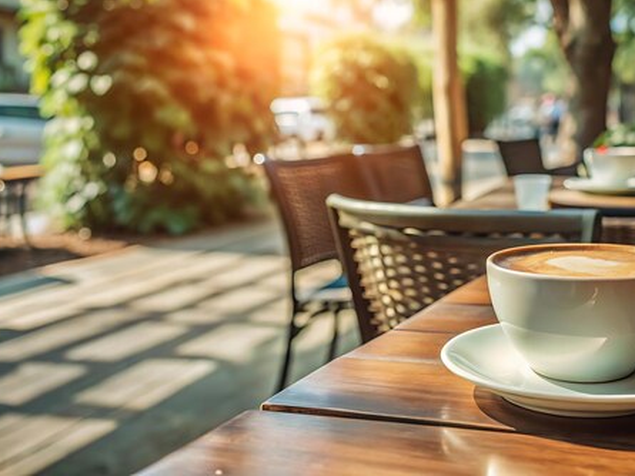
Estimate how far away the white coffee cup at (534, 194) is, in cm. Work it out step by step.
Endpoints: (512, 181), (551, 181)
Physical span ≈ 13.1 cm
Span in pixels = 551 - 512 = 39 px
Focal length ≈ 900 px
Depth = focal length × physical span / span in pixels = 900 × 13.1 / 39 = 302.3 cm
